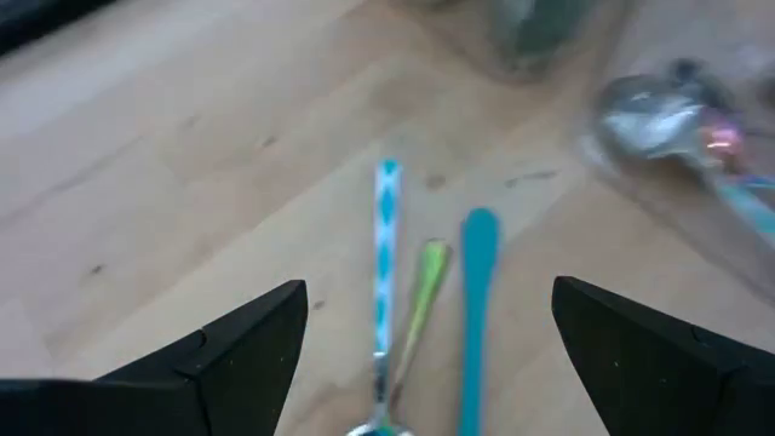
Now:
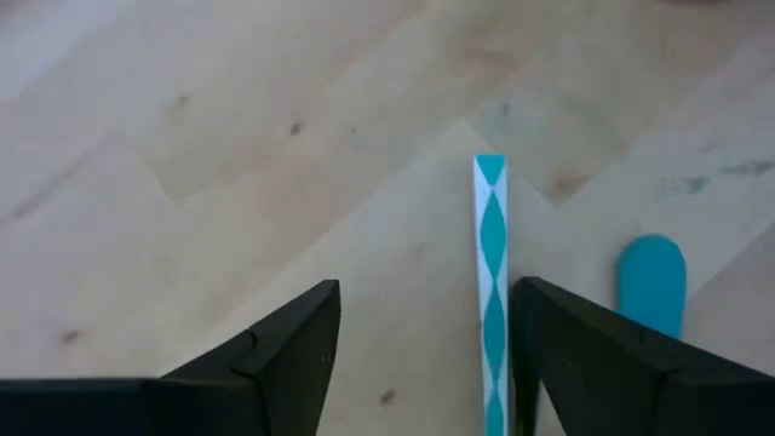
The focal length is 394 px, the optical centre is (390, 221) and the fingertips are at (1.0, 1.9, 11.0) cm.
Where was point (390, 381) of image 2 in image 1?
[321, 295]
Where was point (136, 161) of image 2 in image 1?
[154, 158]
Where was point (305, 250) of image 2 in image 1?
[269, 215]
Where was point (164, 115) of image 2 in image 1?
[177, 129]
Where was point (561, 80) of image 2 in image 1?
[435, 123]
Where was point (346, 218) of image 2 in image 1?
[297, 197]
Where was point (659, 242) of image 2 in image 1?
[483, 212]
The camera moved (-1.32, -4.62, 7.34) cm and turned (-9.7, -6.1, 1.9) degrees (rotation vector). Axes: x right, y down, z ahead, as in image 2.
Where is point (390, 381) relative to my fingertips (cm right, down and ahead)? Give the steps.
In image 1: (321, 295)
Lens distortion: small
Corrected for the turn = (321, 295) rotated by (9.7, 6.1, -1.9) degrees = (366, 228)
Disparity in y = 228 - 381 = -153 px
Pixels from centre = 228 - 221 = 7 px
Depth = (focal length * move down - pixels from centre * move ahead) / disparity = (394 * (-4.62) - 7 * 7.34) / (-153) = (-1820.28 - 51.38) / (-153) = -1871.66 / (-153) = 12.2 cm
Right of the camera = (x - centre x) * depth / focal length = (390 - 390) * 12.2 / 394 = 0.0 cm
Down from the camera = (y - centre y) * depth / focal length = (381 - 221) * 12.2 / 394 = 5.0 cm
From the fingertips = (right, down, depth) - fingertips = (0.0, 5.0, 12.2) - (1.0, 1.9, 11.0) = (-1.0, 3.1, 1.2) cm
Between the fingers? no
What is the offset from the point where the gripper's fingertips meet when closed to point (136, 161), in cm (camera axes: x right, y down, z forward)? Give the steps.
In image 1: (154, 158)
Lens distortion: small
Corrected for the turn = (154, 158) rotated by (9.7, 6.1, -1.9) degrees = (197, 100)
Disparity in x = 197 - 136 = 61 px
Pixels from centre = 197 - 390 = -193 px
Depth = (focal length * move right - pixels from centre * move ahead) / disparity = (394 * (-1.32) - (-193) * 7.34) / 61 = (-520.08 - (-1416.62)) / 61 = 896.54 / 61 = 14.7 cm
Right of the camera ~ -9.6 cm
Down from the camera ~ -2.3 cm
From the fingertips = (right, down, depth) - fingertips = (-9.6, -2.3, 14.7) - (1.0, 1.9, 11.0) = (-10.6, -4.2, 3.7) cm
Between the fingers? no
